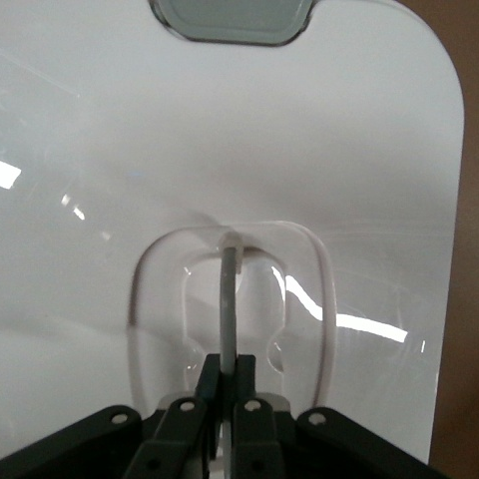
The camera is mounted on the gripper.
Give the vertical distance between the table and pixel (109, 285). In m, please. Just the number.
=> 0.225
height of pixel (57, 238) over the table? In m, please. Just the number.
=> 0.217
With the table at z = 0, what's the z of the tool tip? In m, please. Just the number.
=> 0.242
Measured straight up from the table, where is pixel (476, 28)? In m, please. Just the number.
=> 0.000
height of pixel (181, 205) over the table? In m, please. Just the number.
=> 0.224
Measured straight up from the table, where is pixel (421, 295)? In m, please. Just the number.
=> 0.181
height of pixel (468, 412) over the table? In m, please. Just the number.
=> 0.000
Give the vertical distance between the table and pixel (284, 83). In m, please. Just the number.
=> 0.209
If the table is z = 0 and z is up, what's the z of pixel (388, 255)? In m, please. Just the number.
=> 0.189
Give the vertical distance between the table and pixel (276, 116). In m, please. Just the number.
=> 0.214
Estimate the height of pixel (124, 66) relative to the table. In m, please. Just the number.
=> 0.200
